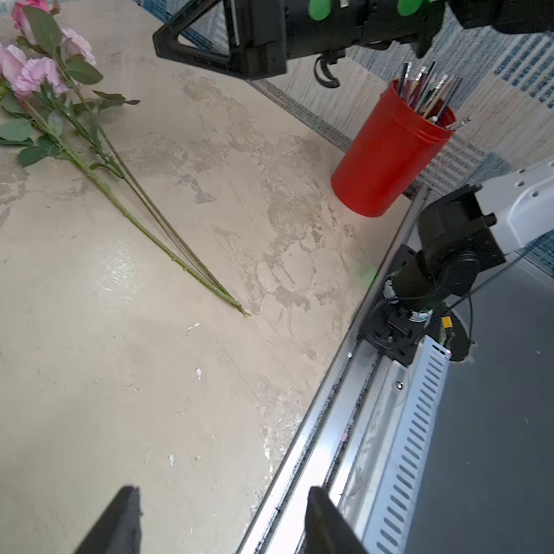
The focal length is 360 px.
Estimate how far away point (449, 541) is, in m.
0.347
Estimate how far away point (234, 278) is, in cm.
44.1
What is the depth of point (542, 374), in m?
0.506
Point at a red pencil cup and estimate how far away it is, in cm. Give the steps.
Pixel: (399, 140)
Edge pixels: (359, 132), (412, 180)
Apparent size = sqrt((412 - 359)^2 + (180 - 132)^2) = 72 px
Real size: about 10.2 cm
Distance from the camera = focal length * real size / apparent size = 360 * 10.2 / 72 = 51.0 cm
